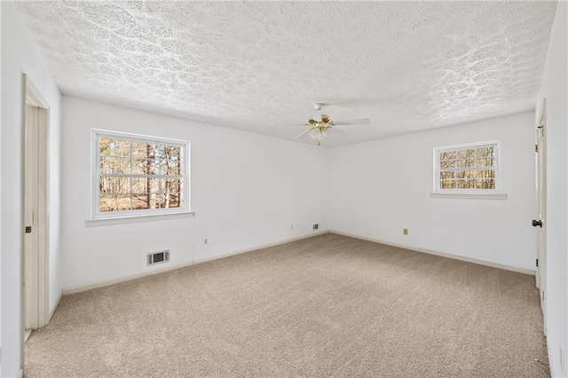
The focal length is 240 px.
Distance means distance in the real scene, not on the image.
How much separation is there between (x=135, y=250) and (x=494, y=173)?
5.72 metres

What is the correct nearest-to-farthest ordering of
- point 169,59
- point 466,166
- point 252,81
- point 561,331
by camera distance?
1. point 561,331
2. point 169,59
3. point 252,81
4. point 466,166

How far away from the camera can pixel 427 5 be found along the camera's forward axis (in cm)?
139

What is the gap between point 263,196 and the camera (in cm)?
501

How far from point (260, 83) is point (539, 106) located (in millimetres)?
3121

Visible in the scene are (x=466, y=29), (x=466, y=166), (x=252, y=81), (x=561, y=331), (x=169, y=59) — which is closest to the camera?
(x=561, y=331)

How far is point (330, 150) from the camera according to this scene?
6359mm

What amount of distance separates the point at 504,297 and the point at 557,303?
5.60ft

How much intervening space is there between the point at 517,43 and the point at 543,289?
7.44 feet

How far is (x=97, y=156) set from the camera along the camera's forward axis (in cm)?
314

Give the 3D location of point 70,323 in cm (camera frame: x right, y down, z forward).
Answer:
(-203, 128, 226)

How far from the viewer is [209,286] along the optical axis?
123 inches

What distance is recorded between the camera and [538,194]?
2.75 metres

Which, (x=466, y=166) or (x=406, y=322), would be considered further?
(x=466, y=166)

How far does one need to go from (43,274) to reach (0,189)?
1.42m

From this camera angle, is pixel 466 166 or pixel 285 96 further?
pixel 466 166

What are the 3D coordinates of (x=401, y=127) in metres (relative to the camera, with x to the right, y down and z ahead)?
(2.11, -1.11, 4.27)

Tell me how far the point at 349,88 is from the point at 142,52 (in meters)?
1.96

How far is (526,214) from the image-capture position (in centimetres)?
354

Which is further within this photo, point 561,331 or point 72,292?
point 72,292

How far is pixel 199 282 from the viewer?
323 centimetres

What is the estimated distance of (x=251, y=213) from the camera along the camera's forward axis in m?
4.79

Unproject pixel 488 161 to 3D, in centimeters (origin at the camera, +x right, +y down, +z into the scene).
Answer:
(343, -47, 399)
